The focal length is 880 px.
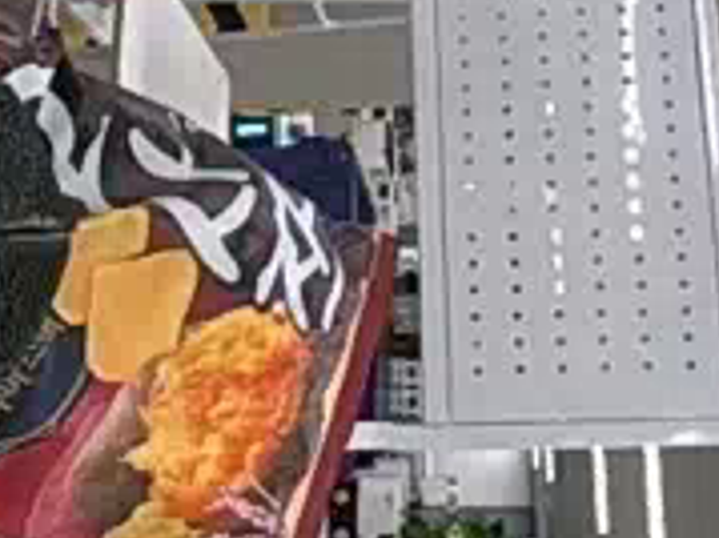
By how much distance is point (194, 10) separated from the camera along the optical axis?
2405mm

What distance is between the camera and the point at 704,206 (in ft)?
1.707

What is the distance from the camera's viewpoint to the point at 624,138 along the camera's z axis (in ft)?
1.742

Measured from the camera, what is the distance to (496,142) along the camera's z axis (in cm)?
54.0

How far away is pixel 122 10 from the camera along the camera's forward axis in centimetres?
135.4

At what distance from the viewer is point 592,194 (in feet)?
1.731

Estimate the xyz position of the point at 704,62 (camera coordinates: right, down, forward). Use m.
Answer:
(0.214, -0.129, 0.534)

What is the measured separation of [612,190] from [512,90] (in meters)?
0.088

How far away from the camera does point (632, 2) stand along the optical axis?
545 millimetres

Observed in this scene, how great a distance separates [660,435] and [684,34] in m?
0.247

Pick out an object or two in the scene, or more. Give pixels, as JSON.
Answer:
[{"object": "bag", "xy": [218, 351]}]

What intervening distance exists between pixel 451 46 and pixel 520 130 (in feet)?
0.233

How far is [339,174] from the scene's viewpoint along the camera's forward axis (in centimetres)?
140.3

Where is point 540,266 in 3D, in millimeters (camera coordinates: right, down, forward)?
(108, -2, 525)
